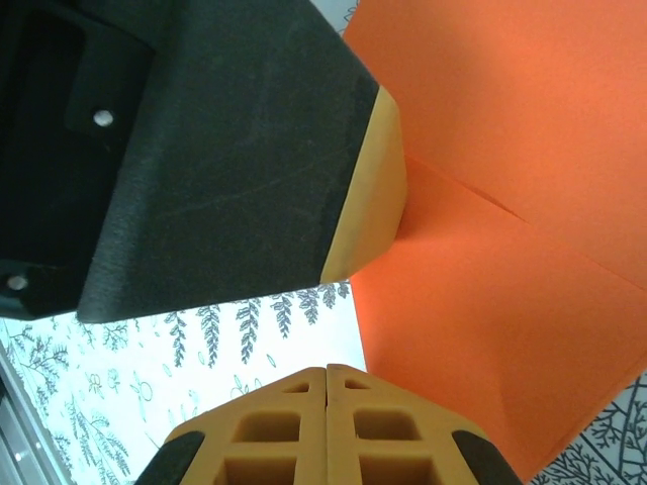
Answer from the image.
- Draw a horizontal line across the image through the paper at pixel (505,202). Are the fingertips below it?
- yes
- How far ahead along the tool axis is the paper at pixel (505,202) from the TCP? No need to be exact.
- 16 millimeters
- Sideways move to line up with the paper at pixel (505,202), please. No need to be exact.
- 41 millimeters right
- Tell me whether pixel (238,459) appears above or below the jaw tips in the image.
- below
